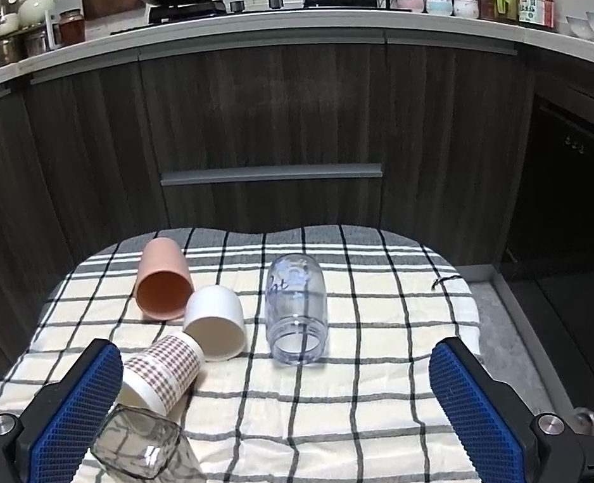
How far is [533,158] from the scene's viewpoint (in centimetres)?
86.4

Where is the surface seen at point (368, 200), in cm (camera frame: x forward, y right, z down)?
(102.6, 19.2, -10.8)

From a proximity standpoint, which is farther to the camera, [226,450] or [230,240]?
[230,240]

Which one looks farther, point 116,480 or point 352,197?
point 352,197

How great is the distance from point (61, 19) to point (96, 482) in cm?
147.0

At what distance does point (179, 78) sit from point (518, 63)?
85.2cm

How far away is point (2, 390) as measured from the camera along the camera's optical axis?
0.34m

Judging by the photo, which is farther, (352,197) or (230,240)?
(352,197)

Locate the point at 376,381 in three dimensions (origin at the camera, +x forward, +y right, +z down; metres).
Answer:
(0.377, 0.082, 0.144)

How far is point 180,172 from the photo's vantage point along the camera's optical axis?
985 millimetres

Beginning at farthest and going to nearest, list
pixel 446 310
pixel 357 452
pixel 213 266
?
pixel 213 266, pixel 446 310, pixel 357 452

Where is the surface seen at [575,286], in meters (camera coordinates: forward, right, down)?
(0.709, 0.625, 0.104)

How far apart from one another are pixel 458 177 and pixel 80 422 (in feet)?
3.45

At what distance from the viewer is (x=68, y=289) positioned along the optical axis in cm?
51.3

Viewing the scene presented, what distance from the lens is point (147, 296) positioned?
45.2 centimetres

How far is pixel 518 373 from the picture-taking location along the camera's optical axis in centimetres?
88.2

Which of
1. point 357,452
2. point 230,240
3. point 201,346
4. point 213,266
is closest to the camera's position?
point 357,452

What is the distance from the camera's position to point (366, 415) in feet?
1.12

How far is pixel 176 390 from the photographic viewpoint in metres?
0.33

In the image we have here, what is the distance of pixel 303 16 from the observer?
2.470ft

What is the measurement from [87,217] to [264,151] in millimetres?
579

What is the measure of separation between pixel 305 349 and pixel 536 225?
78.8 cm
